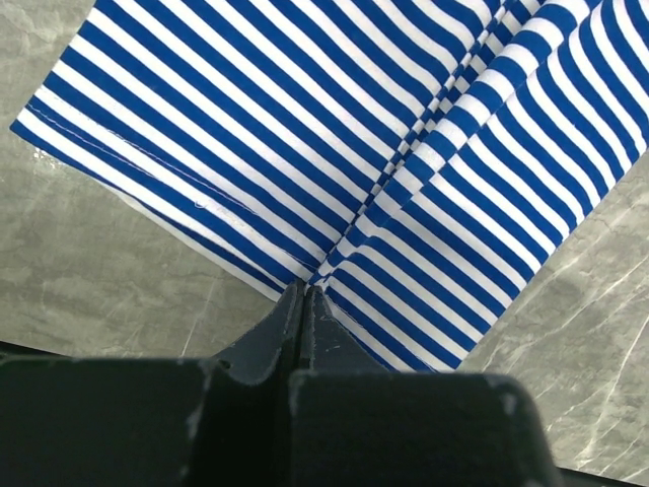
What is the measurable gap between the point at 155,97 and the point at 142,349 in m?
0.10

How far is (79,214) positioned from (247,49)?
88mm

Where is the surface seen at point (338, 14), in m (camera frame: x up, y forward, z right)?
(0.086, 0.147, 0.006)

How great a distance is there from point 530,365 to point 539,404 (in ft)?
0.09

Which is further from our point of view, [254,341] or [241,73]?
[241,73]

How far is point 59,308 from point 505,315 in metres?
0.20

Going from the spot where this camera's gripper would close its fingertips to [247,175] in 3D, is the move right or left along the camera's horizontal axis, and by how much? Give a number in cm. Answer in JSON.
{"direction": "left", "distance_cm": 2.4}

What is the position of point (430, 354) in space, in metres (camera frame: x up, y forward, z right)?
(-0.051, 0.186, 0.050)

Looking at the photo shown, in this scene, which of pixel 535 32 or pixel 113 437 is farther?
pixel 535 32

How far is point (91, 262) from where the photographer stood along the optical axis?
15.4 cm

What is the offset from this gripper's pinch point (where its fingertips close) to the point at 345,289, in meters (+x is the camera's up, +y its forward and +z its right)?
(-0.001, 0.023, 0.016)

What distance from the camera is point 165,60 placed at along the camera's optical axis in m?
0.14

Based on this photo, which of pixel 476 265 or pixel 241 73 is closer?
pixel 241 73

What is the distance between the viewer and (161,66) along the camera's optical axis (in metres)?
0.14

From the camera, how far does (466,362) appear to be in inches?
7.89

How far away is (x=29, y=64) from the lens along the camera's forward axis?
131mm

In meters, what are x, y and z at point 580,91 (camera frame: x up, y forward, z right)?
(0.064, 0.163, 0.107)

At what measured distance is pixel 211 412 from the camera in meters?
0.04

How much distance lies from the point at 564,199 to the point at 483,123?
0.06 m

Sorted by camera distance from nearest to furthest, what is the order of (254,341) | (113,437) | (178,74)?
(113,437), (254,341), (178,74)

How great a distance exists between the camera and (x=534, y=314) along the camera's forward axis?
0.650 feet

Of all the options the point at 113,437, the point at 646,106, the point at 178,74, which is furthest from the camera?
the point at 646,106

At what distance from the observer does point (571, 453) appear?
23.5cm

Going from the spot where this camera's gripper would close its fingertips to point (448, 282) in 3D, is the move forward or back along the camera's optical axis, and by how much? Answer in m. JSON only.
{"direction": "forward", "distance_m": 0.028}

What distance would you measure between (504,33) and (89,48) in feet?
0.51

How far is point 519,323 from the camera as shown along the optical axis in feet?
0.65

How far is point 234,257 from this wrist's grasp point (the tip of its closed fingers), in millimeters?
36
